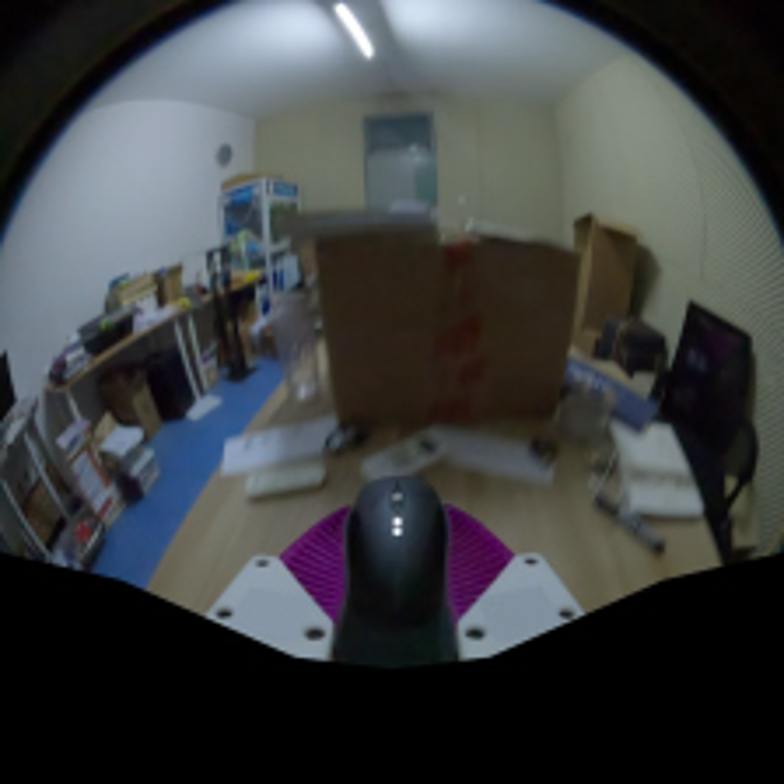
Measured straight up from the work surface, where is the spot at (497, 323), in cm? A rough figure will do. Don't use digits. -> eighteen centimetres
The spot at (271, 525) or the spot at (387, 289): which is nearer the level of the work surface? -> the spot at (271, 525)
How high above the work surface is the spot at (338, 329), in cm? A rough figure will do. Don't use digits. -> eighteen centimetres
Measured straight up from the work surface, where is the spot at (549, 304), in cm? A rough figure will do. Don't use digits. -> twenty-one centimetres
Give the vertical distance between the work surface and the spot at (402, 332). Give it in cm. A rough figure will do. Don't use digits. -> seventeen centimetres
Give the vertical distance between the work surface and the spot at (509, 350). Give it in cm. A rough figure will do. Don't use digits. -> thirteen centimetres
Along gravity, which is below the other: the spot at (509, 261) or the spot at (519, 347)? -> the spot at (519, 347)
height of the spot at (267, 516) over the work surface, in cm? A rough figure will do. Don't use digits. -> zero centimetres
